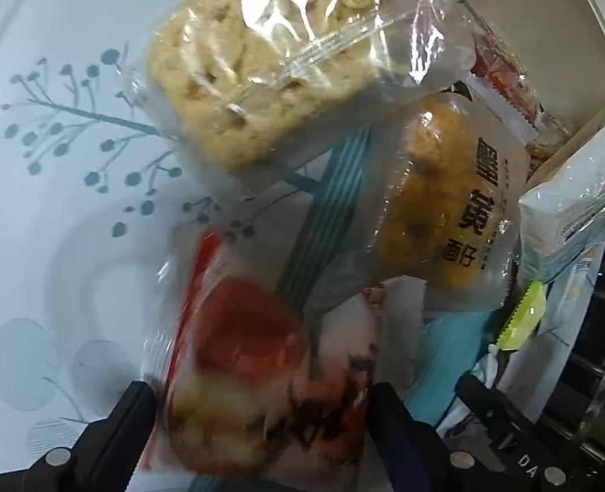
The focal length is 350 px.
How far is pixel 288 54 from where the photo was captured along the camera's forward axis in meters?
0.087

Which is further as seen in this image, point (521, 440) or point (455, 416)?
point (455, 416)

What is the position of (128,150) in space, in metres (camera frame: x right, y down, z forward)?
(-0.059, -0.035, 0.110)

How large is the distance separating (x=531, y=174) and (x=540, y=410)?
363 mm

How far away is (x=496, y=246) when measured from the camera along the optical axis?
5.51 inches

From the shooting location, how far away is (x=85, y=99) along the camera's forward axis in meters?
0.099

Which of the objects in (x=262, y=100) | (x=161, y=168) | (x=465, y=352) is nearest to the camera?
(x=262, y=100)

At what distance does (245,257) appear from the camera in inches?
5.38

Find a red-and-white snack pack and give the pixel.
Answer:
(259,396)

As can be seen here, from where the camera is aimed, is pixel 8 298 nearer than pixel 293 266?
Yes

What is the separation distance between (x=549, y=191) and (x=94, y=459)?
19.2 centimetres

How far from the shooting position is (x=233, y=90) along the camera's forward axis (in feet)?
0.302

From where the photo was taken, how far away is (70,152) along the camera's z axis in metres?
0.100

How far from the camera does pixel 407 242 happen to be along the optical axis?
12.5cm

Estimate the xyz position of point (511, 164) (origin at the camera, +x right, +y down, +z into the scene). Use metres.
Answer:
(0.093, -0.039, 0.134)

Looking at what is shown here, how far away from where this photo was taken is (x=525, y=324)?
0.187 metres

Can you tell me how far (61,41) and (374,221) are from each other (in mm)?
132
